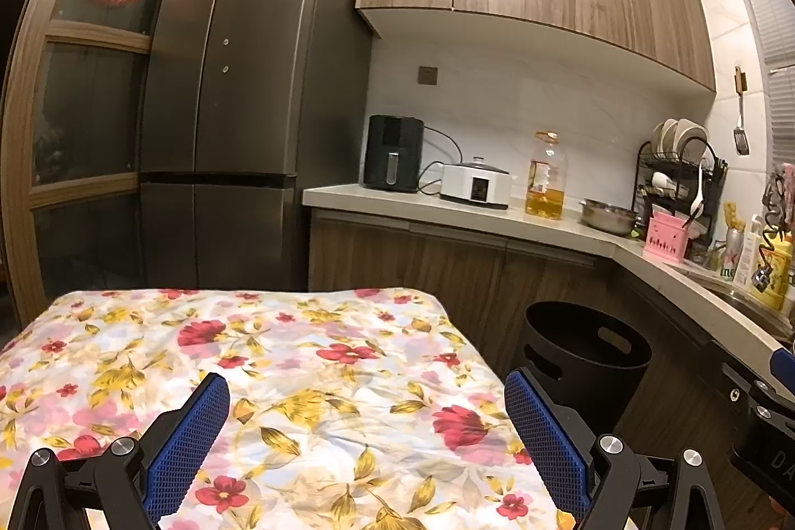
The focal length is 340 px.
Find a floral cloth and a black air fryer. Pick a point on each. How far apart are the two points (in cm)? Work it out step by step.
Floral cloth: pixel (366, 501), depth ≈ 24.6 cm
Black air fryer: pixel (394, 145), depth ≈ 123.1 cm
Difference in the image plane ≈ 71.3 cm
Depth difference = 123.1 - 24.6 = 98.5 cm
Distance = √(difference in the image plane² + depth difference²) = √(71.3² + 98.5²) = 121.6 cm
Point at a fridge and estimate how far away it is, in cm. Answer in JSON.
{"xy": [258, 82], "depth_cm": 84.4}
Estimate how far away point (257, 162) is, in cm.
92.4
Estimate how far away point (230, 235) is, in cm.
102.2
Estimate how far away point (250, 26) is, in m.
0.789
